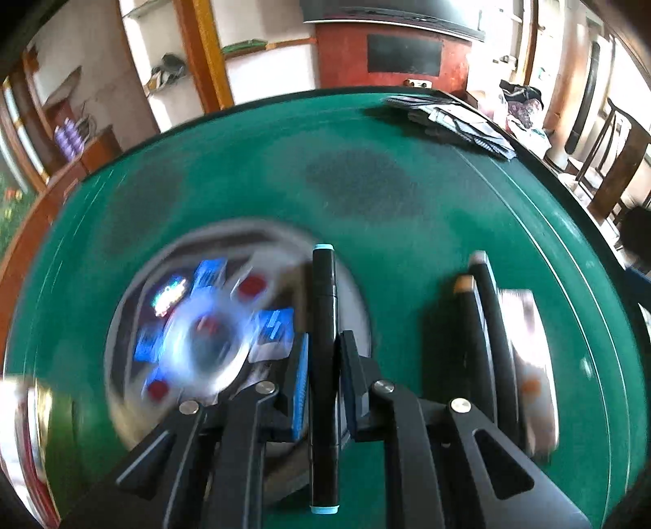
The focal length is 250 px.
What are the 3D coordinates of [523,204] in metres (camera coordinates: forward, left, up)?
(0.186, -0.202, 0.070)

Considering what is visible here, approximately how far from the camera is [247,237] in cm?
17.9

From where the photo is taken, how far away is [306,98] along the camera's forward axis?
35.6 centimetres

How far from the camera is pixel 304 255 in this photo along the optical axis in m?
0.165

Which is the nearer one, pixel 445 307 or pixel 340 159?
pixel 445 307

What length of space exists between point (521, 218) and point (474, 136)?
0.458ft

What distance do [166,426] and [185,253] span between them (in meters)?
0.152

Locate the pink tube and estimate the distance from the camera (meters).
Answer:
[529,366], 0.100 meters

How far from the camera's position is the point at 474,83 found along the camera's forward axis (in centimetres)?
113.7

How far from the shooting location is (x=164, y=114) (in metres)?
0.913

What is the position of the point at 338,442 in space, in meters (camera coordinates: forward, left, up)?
(0.096, -0.007, -0.077)

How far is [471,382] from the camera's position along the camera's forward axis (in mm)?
100

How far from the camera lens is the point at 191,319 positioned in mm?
143

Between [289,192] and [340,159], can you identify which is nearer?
[289,192]

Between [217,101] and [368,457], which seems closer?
[368,457]

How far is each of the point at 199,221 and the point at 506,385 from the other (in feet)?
0.815

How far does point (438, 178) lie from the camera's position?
0.681 feet

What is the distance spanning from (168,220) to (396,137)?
0.264 meters

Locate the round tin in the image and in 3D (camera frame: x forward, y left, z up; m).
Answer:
[195,346], at (0.133, 0.077, -0.044)

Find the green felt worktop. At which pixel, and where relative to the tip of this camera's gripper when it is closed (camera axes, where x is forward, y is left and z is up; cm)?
(407, 195), offset (6.3, -7.0, 10.0)
